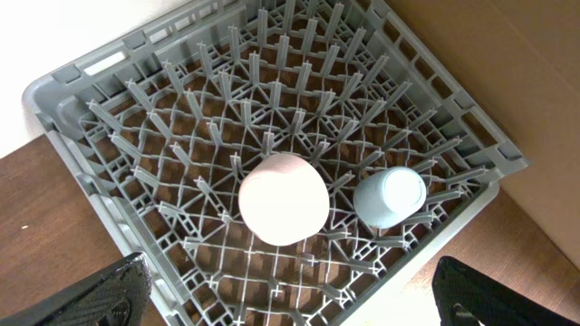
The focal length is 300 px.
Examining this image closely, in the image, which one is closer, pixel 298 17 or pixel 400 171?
pixel 400 171

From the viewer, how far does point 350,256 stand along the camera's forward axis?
43.9cm

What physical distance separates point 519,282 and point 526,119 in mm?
266

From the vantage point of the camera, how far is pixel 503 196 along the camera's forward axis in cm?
50.0

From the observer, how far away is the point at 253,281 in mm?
416

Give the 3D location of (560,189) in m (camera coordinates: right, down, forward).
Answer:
(0.380, 0.039, 0.405)

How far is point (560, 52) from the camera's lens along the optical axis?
313mm

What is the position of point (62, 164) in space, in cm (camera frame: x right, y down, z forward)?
(-34.2, 0.4, 44.2)

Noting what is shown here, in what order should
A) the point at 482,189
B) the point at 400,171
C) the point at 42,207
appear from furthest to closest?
the point at 482,189 → the point at 42,207 → the point at 400,171

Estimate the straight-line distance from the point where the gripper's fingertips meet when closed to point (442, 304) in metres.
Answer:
0.049

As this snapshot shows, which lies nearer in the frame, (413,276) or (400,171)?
(400,171)

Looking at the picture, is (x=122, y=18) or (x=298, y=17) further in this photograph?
(x=298, y=17)

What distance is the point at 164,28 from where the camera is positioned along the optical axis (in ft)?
1.384

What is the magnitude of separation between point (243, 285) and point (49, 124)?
32.2 cm

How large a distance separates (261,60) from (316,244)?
0.312 meters

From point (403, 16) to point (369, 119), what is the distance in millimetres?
167

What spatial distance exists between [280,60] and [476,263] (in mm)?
454

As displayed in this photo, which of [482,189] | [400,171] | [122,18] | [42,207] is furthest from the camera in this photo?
[482,189]

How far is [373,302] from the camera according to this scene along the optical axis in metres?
0.416

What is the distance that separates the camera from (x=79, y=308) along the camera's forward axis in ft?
0.211

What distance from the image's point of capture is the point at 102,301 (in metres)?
0.072

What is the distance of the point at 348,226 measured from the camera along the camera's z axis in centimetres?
44.7

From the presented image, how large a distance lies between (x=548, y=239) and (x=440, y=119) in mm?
271

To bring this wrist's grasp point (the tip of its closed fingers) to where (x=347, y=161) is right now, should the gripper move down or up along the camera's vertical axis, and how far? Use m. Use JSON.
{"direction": "up", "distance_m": 0.035}

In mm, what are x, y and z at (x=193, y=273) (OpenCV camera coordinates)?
(-131, 156, 410)

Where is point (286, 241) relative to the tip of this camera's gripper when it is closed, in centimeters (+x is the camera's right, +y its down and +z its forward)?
(0.0, 6.6, 27.7)

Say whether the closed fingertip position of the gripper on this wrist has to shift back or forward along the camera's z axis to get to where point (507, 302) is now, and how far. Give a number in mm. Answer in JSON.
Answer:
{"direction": "back", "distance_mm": 30}
